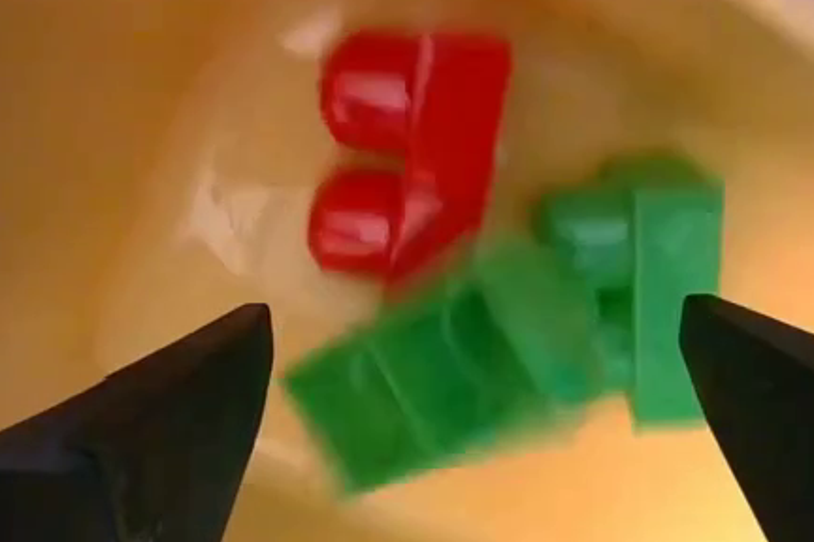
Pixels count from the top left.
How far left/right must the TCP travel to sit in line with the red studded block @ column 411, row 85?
left 0.010 m
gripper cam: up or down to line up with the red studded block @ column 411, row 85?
up
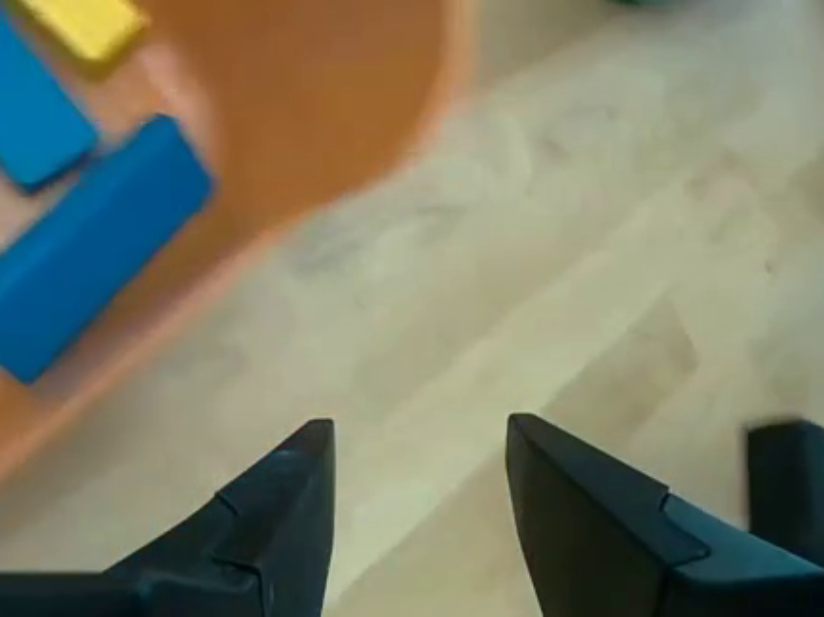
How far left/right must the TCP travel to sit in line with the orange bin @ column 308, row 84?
left 0.024 m
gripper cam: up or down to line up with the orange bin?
up
